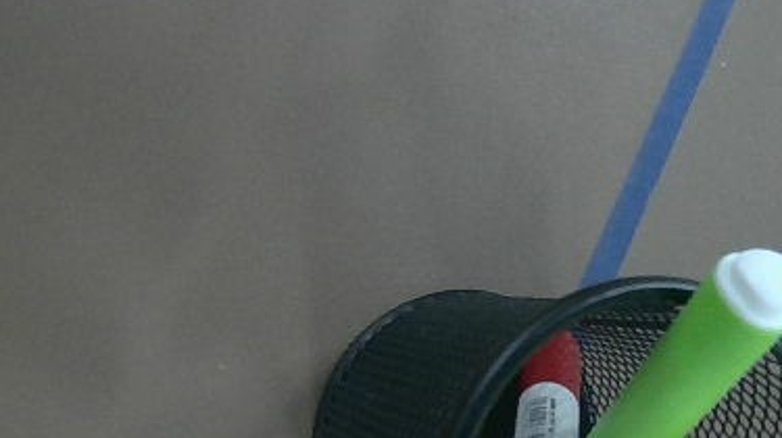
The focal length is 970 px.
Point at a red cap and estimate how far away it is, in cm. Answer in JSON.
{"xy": [555, 363], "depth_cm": 20.7}
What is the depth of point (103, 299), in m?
0.231
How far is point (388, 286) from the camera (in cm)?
25.9
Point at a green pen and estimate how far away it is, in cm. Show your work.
Location: (737, 315)
Opposite edges: (653, 351), (718, 400)
Apparent size = sqrt((718 - 653)^2 + (400 - 351)^2) = 81 px
Actual size ≈ 1.4 cm
Distance = focal length * actual size / apparent size = 970 * 1.4 / 81 = 16.8 cm
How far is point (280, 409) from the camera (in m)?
0.246
